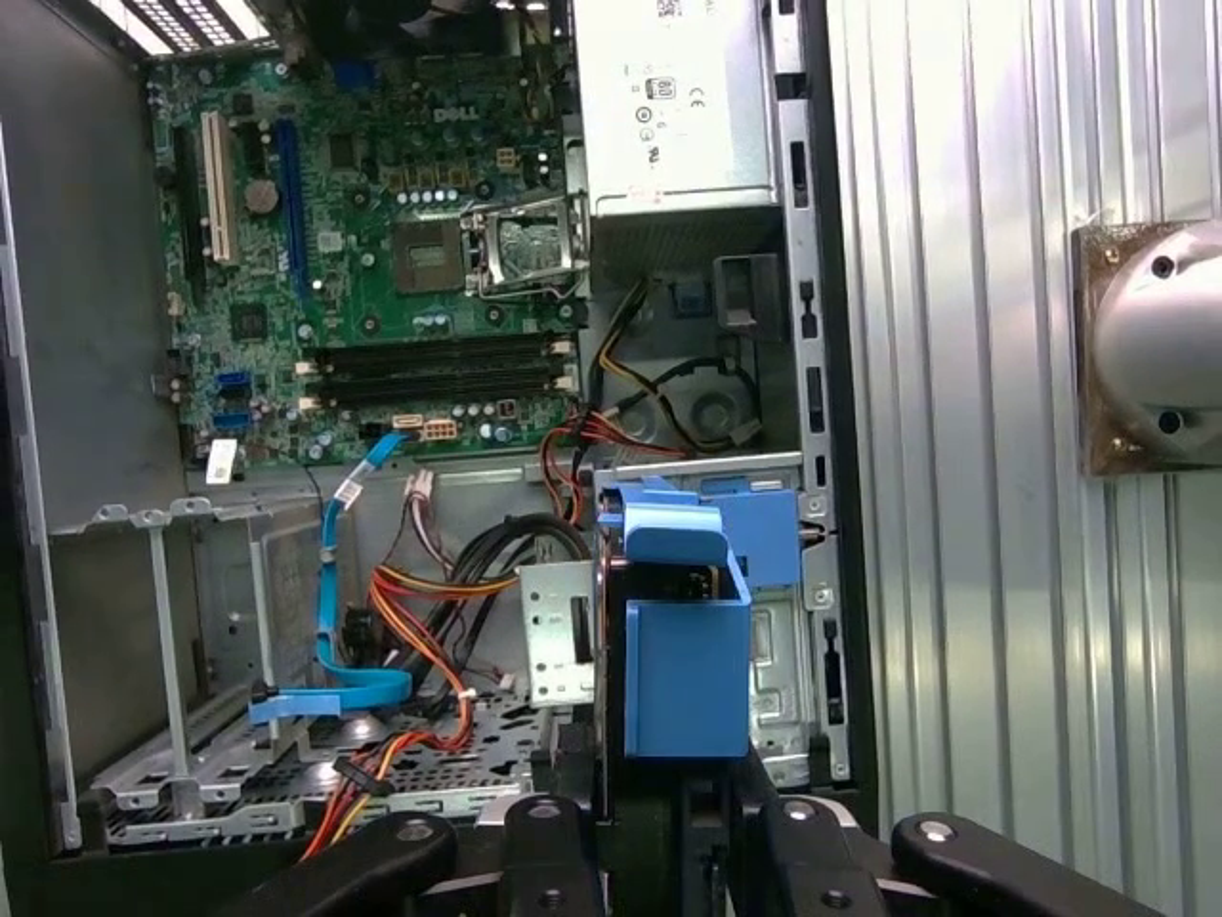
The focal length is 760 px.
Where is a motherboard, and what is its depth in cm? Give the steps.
Location: (337, 319)
Opposite edges: (166, 265), (565, 247)
Size in pixels = √((565 - 166)² + (265 - 247)²) = 399 px
Real size ≈ 23.7 cm
Distance from the camera = focal length · real size / size in pixels = 760 · 23.7 / 399 = 45.1 cm
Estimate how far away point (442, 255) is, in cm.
44.7
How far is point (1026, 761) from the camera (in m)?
0.492
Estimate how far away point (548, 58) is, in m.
0.430
